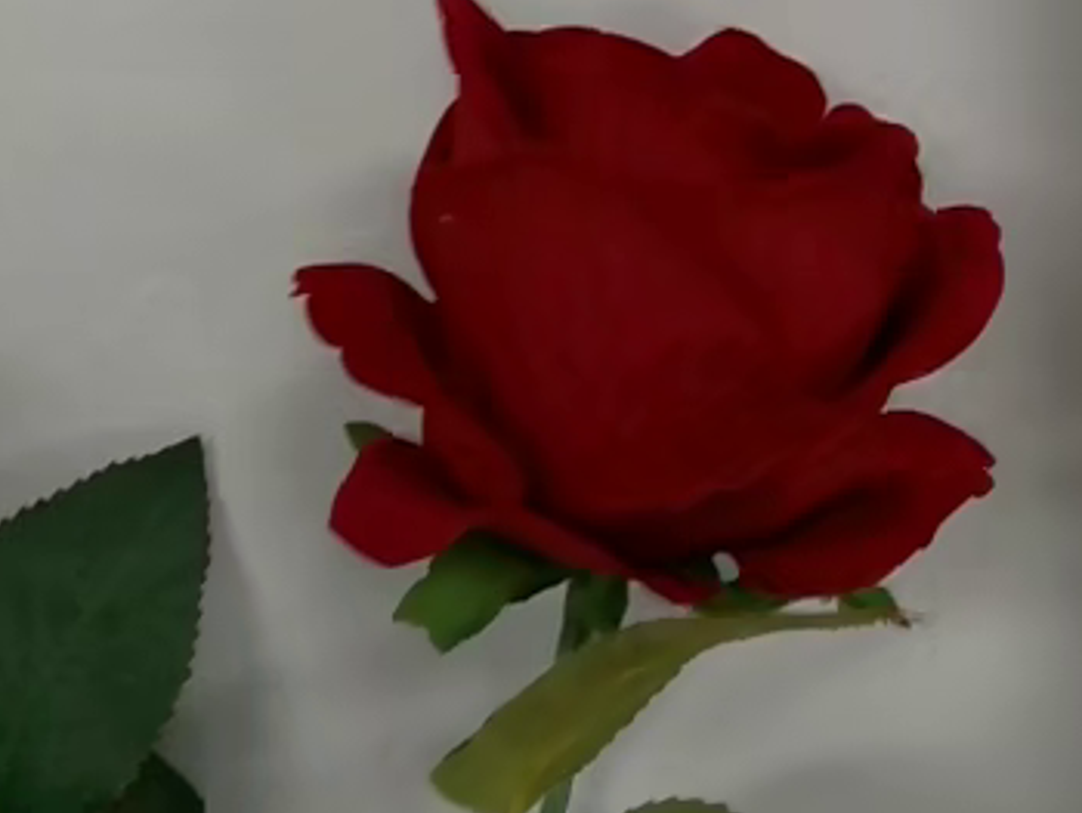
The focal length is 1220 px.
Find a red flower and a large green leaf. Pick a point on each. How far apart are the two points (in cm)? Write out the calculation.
Red flower: at (632, 307), depth ≈ 13.4 cm
Large green leaf: at (51, 666), depth ≈ 19.6 cm
Offset in the image plane ≈ 10.6 cm
Depth offset = 19.6 − 13.4 = 6.2 cm
Total distance = √(offset in the image plane² + depth offset²) = √(10.6² + 6.2²) = 12.3 cm
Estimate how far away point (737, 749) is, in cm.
21.1
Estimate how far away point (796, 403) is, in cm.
14.0
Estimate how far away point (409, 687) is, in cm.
21.1
